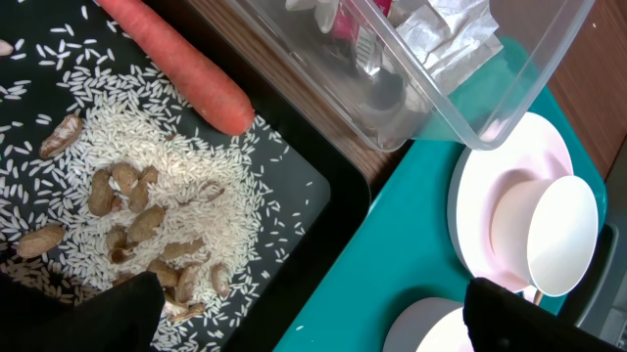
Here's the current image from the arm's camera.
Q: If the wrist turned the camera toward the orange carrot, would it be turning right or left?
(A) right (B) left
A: (B) left
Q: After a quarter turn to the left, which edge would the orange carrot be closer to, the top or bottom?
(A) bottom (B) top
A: (A) bottom
